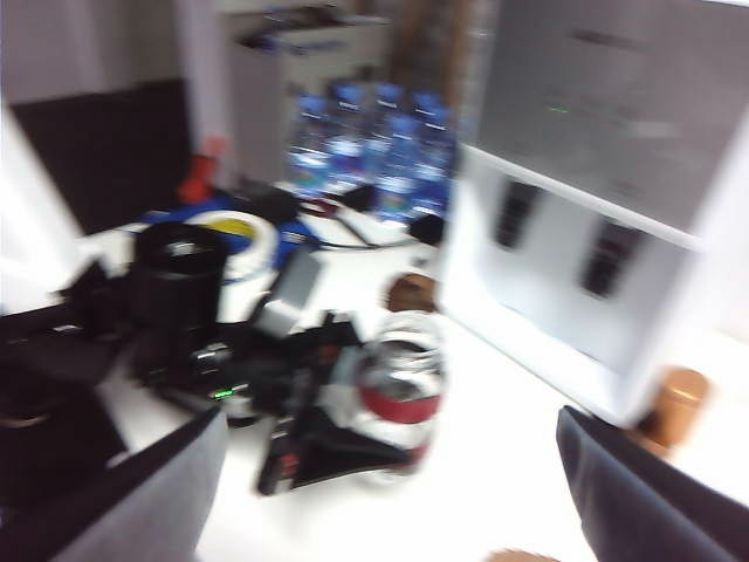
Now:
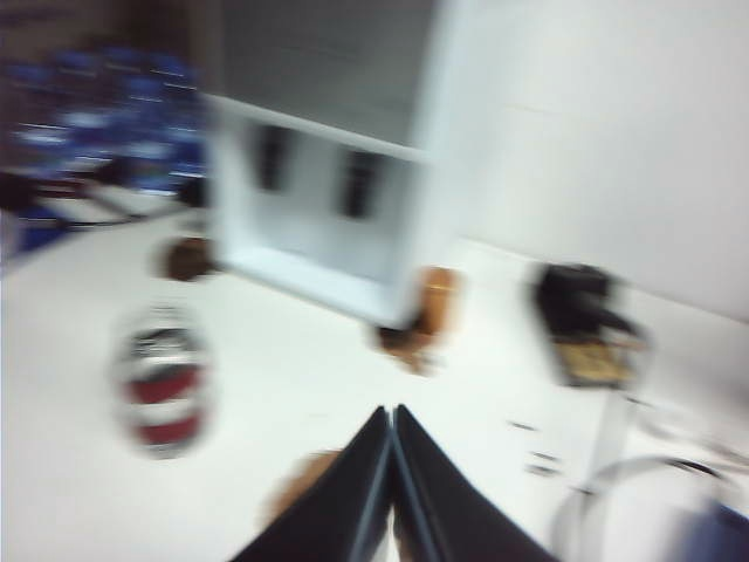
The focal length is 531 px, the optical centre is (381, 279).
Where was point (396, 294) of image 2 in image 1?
[630, 389]
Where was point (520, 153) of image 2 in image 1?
out of view
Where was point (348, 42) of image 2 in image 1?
[635, 110]
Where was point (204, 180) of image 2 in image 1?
[443, 222]
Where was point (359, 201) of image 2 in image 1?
[605, 277]
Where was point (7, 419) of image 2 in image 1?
hidden
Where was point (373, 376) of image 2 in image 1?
hidden
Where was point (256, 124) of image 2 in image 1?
[508, 180]
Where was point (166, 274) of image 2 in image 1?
[389, 306]
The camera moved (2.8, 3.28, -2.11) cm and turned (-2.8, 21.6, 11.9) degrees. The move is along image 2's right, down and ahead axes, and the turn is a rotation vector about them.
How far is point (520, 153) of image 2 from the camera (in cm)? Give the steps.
In image 1: out of view, so can't triangulate
Estimated depth ≈ 73.0 cm
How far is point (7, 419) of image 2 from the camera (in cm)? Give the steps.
In image 1: hidden, so can't triangulate
Estimated depth ≈ 47.0 cm
